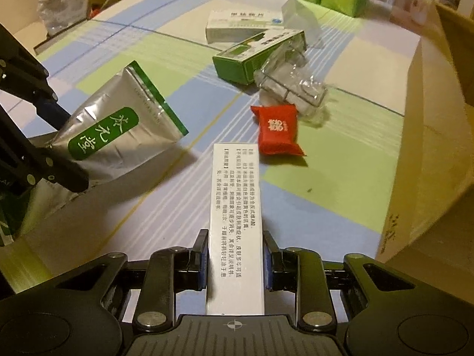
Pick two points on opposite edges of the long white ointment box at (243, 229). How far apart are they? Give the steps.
Physical span ≈ 2.4 cm
Edge pixels: (208, 229), (262, 229)
Span in pixels = 262 - 208 = 54 px
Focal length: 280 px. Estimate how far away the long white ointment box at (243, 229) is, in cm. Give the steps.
Distance = focal length * physical span / span in pixels = 280 * 2.4 / 54 = 12.4 cm
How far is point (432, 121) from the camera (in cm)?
17.4
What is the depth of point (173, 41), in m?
0.387
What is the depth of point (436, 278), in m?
0.142
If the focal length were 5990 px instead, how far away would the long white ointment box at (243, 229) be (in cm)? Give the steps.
Distance = focal length * physical span / span in pixels = 5990 * 2.4 / 54 = 266.2 cm
